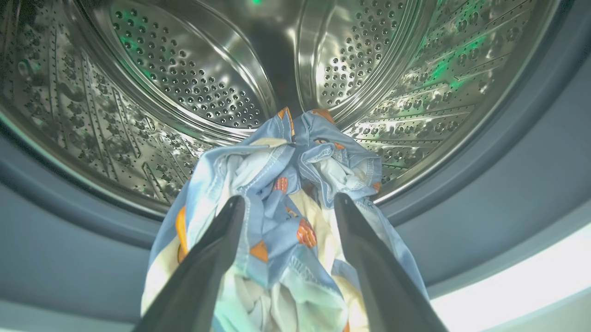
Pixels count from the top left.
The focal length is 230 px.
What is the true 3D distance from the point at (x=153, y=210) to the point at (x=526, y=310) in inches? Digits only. 11.0
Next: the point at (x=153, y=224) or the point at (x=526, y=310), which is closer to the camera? point at (x=526, y=310)
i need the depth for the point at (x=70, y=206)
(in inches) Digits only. 5.8
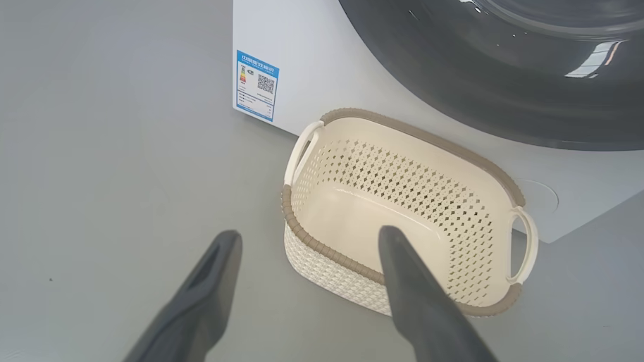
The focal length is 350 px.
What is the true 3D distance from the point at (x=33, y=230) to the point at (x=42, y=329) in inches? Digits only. 4.6
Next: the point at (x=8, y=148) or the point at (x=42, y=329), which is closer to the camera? point at (x=42, y=329)
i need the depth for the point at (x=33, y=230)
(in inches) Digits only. 15.4
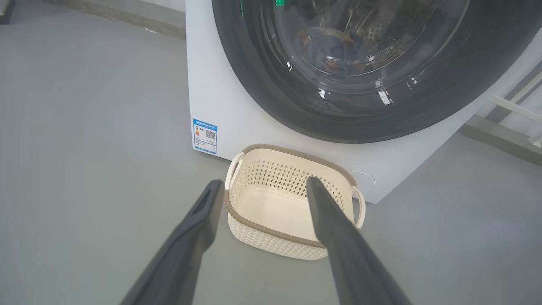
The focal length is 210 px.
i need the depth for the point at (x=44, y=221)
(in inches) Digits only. 14.4
